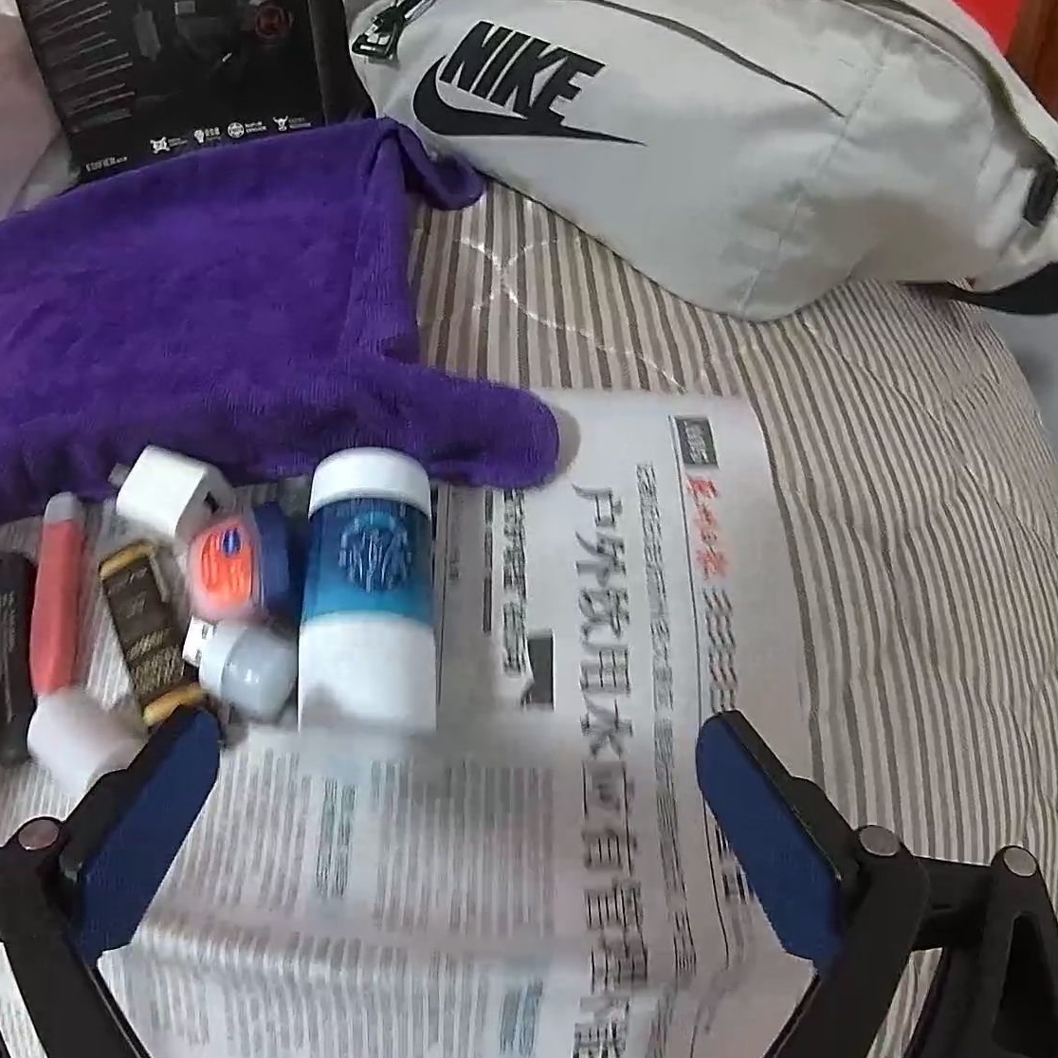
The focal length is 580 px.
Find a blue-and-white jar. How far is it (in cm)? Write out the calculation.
Position in the image: (370, 594)
Edge pixels: (303, 588), (433, 592)
Apparent size = √((433 − 303)² + (592 − 588)²) = 130 px
Real size ≈ 3.5 cm
Depth = focal length × real size / apparent size = 580 × 3.5 / 130 = 15.6 cm
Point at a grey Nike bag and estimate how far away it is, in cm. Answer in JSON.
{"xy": [711, 101], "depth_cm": 15.3}
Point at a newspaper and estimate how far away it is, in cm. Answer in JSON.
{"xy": [539, 851], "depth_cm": 14.2}
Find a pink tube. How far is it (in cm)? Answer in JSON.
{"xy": [57, 594], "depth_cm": 16.9}
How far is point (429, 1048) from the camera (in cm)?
11.4
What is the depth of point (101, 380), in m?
0.220
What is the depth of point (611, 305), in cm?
23.6
